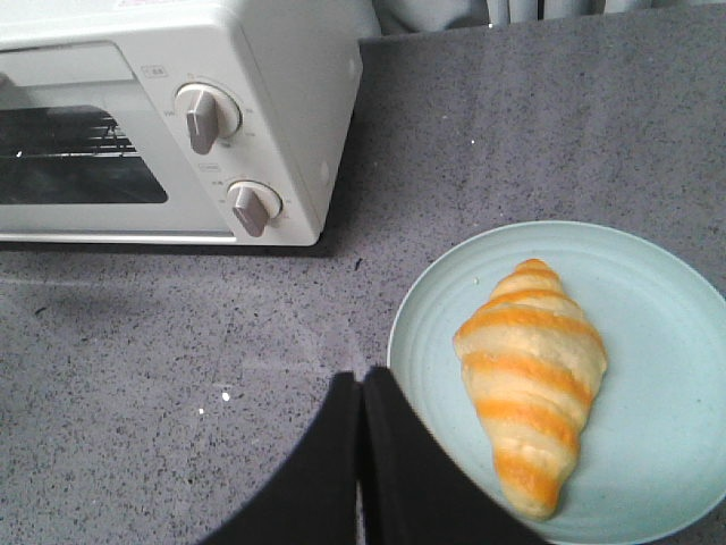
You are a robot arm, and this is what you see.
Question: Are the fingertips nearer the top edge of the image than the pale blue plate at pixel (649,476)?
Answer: yep

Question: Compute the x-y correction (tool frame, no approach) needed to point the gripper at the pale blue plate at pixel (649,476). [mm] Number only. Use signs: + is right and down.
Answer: [149, 137]

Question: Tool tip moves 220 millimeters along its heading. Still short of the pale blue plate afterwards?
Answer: nope

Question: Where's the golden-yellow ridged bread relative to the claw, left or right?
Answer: right

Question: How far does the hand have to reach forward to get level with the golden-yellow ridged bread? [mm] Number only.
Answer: 163

